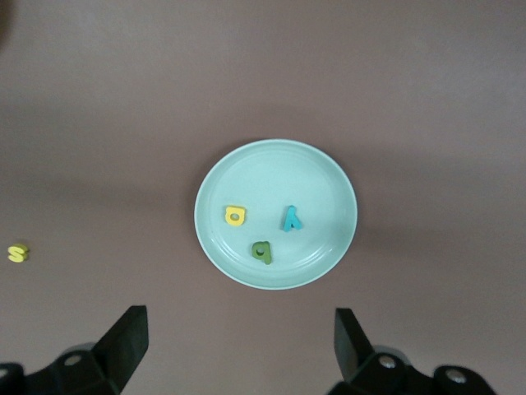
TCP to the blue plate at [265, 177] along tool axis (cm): 23.6
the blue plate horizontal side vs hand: right
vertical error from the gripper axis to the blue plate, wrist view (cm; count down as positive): -5.9
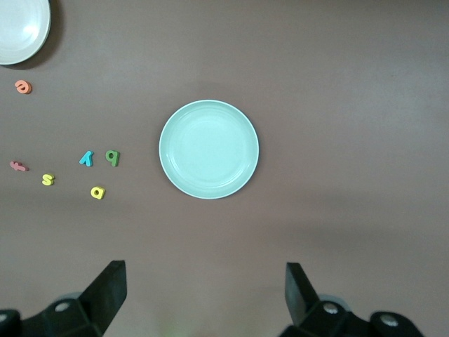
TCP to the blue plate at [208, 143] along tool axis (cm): 40.4
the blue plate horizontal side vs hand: left
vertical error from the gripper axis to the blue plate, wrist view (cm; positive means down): -6.7
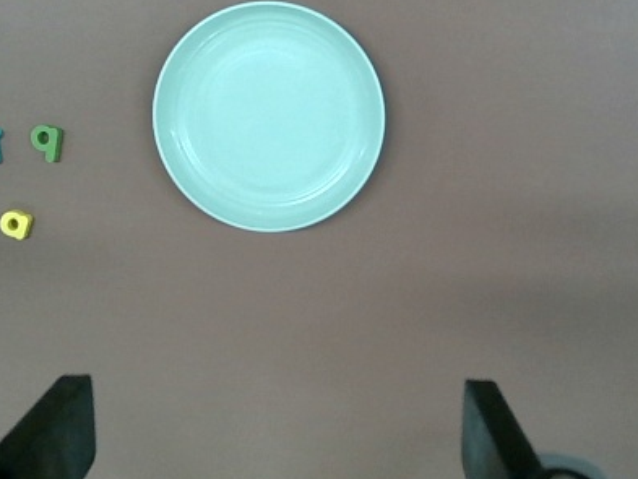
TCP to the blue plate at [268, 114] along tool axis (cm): 40.3
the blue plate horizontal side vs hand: left
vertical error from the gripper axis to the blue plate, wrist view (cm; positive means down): -5.8
